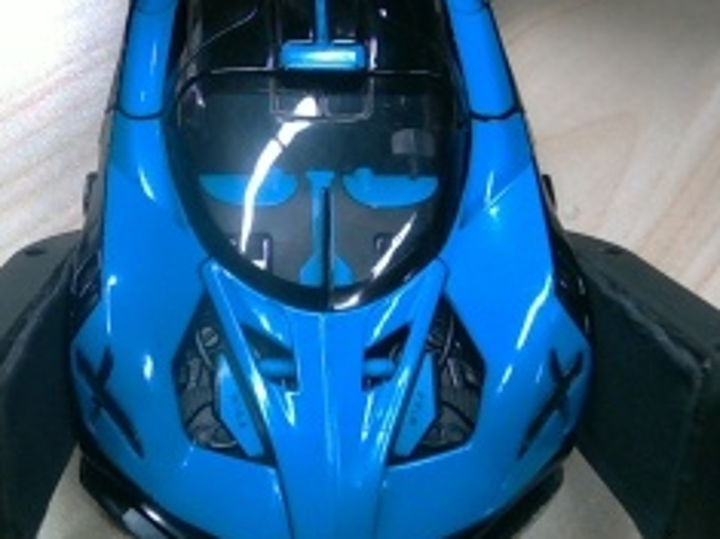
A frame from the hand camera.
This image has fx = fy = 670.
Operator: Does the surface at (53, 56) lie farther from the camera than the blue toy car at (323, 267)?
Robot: Yes
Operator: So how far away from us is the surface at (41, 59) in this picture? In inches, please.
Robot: 5.0 in.
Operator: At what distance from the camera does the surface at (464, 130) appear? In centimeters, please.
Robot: About 8.9 cm from the camera.
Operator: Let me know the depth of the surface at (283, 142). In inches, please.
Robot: It's 3.2 in away.
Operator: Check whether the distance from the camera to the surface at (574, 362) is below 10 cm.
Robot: Yes
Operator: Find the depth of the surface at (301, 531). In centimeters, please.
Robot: It's 7.0 cm away.
